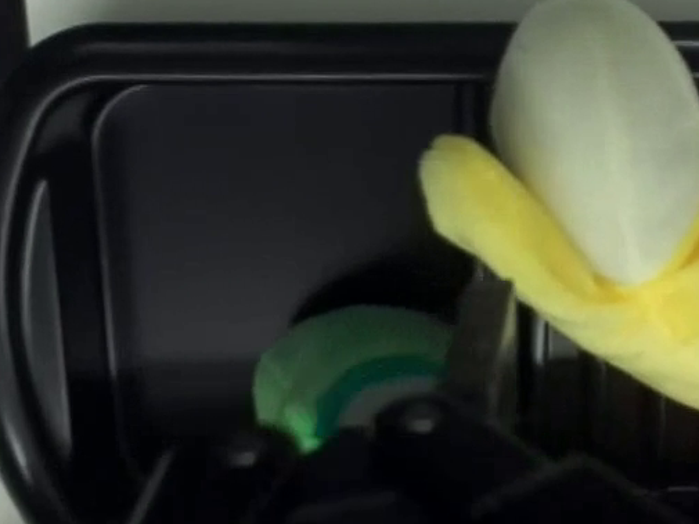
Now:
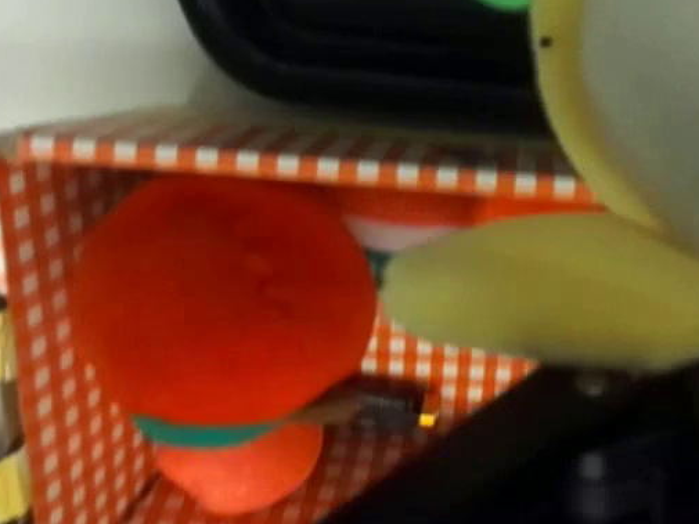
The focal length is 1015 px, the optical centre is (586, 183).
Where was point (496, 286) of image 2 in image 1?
moved
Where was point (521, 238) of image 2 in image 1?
moved
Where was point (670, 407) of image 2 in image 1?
on the gripper
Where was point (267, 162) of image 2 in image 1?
out of view
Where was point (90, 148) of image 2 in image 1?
out of view
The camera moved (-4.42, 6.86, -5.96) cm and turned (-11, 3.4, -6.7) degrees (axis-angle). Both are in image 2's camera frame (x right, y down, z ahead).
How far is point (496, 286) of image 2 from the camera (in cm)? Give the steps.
In image 1: it moved, so can't triangulate
Depth by eye ≈ 13.3 cm
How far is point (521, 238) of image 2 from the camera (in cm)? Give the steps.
In image 1: it moved, so can't triangulate
Depth by eye ≈ 13.7 cm
